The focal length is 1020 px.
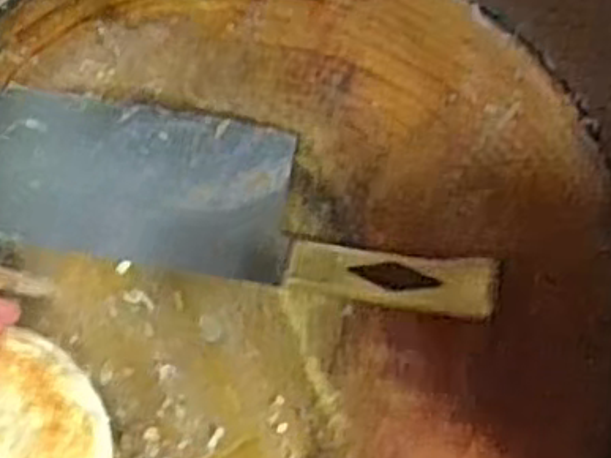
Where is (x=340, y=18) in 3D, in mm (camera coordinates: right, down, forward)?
(18, -108, 522)

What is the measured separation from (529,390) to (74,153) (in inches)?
9.34

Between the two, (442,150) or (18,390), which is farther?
(442,150)

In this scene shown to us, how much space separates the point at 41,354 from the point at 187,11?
195mm

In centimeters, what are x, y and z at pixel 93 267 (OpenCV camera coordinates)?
(-10.4, 1.9, 49.4)

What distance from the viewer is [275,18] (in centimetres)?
52.1

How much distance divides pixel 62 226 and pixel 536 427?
23.5 cm

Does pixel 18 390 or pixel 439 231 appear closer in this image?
pixel 18 390

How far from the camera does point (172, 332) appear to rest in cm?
50.1

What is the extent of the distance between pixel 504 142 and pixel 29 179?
231 millimetres

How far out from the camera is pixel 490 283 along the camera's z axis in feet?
1.553

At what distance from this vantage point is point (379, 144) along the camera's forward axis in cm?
50.4

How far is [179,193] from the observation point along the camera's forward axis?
0.485 m

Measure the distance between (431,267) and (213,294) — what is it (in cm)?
10.8

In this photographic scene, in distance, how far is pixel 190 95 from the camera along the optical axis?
51.3 cm

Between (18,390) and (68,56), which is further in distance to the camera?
(68,56)

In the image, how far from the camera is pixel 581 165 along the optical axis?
1.661ft

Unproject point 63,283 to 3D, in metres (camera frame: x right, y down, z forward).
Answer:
(-0.117, 0.027, 0.485)

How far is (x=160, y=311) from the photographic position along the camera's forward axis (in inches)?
19.73

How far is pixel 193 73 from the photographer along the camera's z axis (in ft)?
1.692

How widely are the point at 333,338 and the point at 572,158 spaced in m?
0.145
